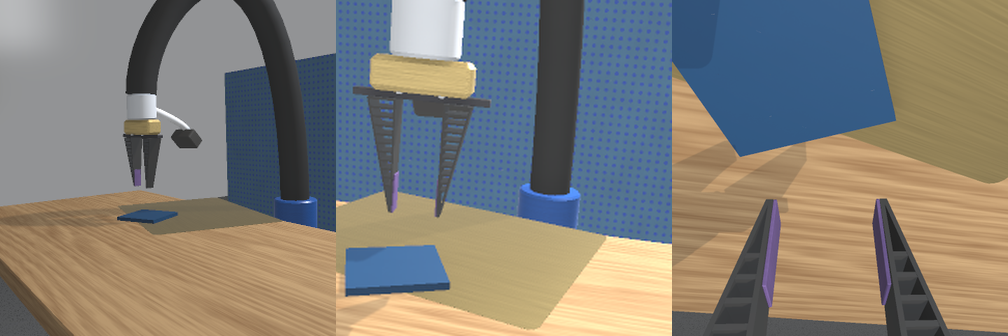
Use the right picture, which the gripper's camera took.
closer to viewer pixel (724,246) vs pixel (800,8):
pixel (800,8)
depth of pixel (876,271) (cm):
30.8
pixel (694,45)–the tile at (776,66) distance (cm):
3.5
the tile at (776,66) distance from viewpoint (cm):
15.4
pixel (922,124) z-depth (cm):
18.7
